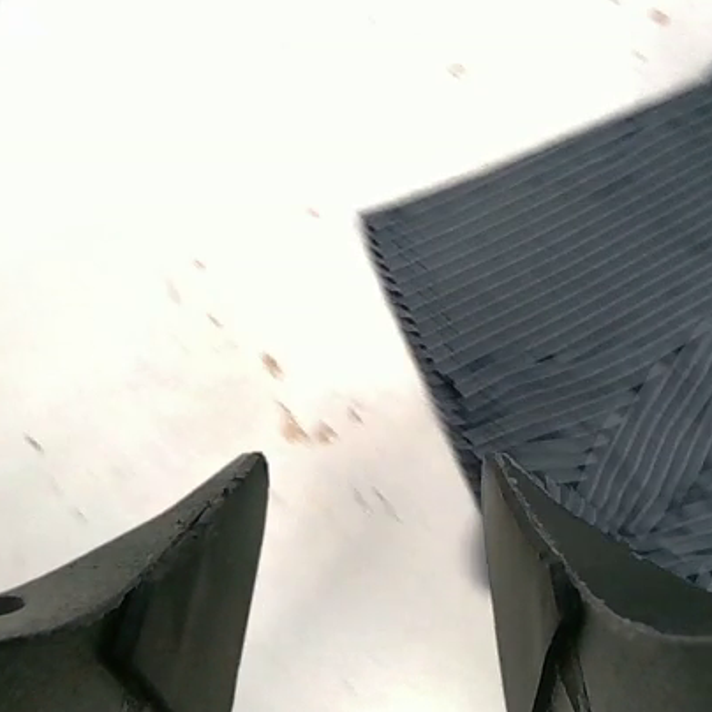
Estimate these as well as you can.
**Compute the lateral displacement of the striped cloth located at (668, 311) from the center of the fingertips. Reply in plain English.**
Probably 127 millimeters right.

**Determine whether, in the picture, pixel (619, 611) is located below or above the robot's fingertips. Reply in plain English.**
In the picture, pixel (619, 611) is below the robot's fingertips.

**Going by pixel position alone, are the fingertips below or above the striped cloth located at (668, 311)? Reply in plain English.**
The fingertips appear below the striped cloth located at (668, 311) in the picture.

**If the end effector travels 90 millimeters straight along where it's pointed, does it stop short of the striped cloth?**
Yes

